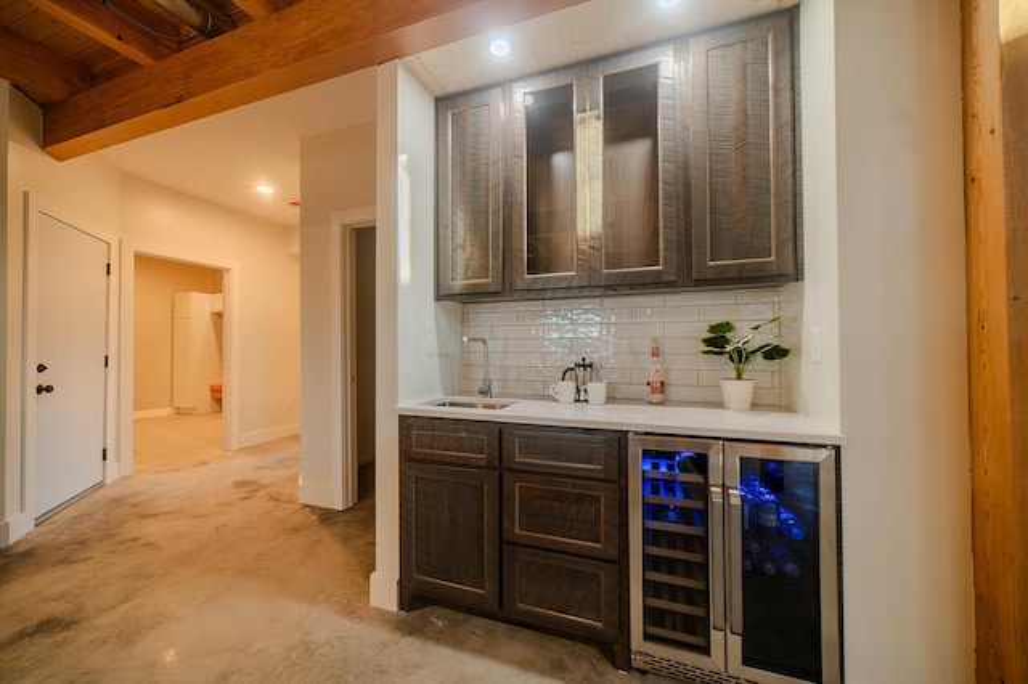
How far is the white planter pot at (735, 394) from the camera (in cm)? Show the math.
Edge pixels: (720, 390), (754, 390)
True size ≈ 15.4 cm
Apparent size = 754 - 720 = 34 px
Focal length ≈ 400 px
Depth = focal length · true size / apparent size = 400 · 15.4 / 34 = 181.2 cm
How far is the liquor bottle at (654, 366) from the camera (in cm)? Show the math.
Edge pixels: (656, 337), (655, 404)
True size ≈ 34.9 cm
Apparent size = √((656 - 655)² + (404 - 337)²) = 67 px
Depth = focal length · true size / apparent size = 400 · 34.9 / 67 = 208.4 cm
